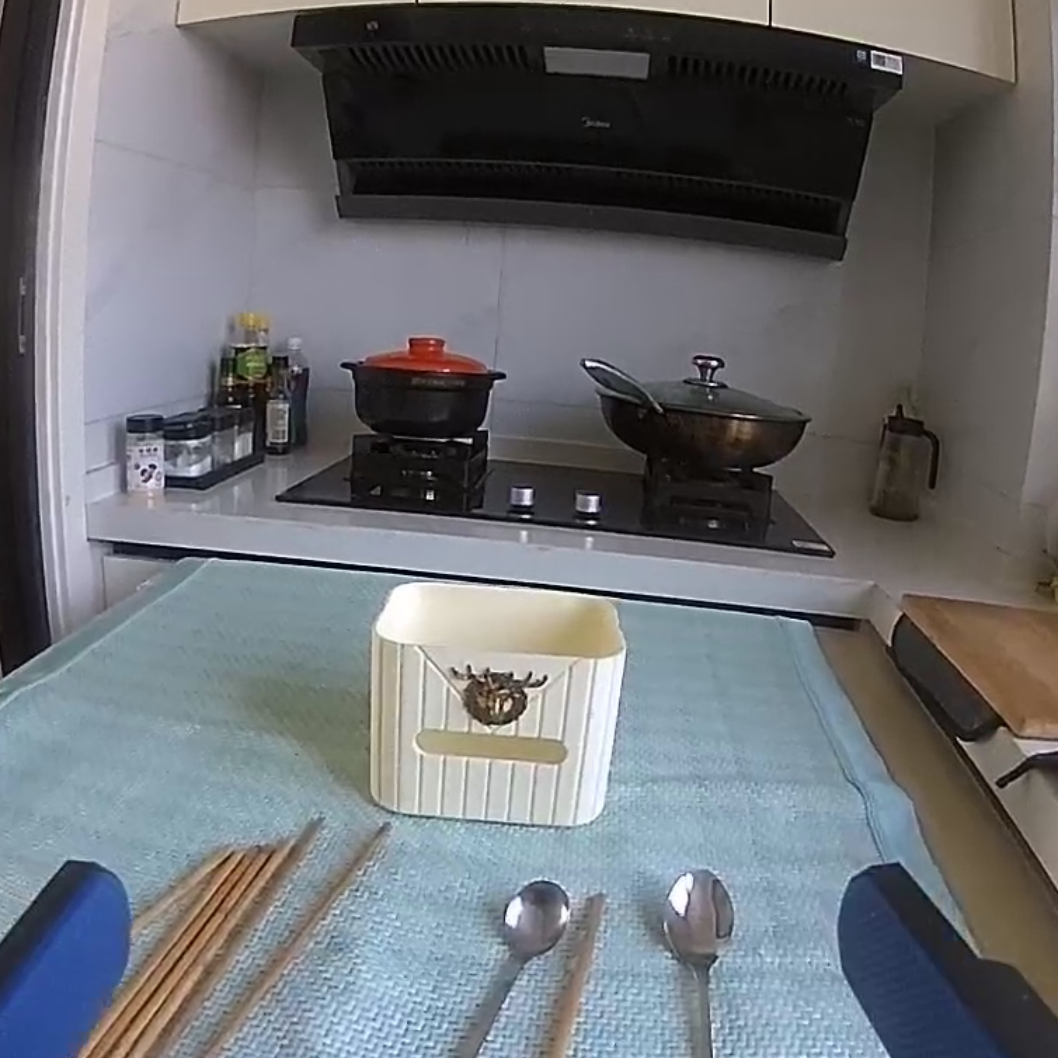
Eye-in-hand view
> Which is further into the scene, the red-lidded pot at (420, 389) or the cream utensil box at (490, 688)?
The red-lidded pot.
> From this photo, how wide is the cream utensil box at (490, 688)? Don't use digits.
Sixteen centimetres.
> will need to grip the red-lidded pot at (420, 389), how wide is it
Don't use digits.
Twenty-one centimetres.
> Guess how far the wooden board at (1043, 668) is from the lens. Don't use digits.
Sixty-seven centimetres.
